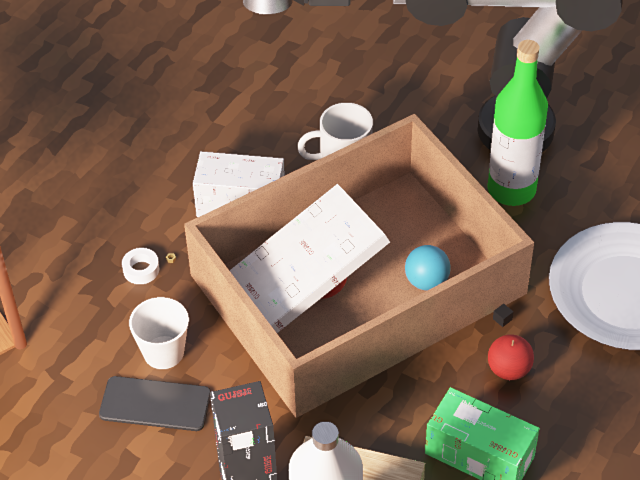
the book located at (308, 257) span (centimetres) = 20
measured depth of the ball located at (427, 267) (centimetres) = 228
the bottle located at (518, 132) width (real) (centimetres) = 7
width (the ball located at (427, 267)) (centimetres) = 7
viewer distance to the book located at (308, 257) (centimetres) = 225
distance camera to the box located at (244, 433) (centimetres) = 194
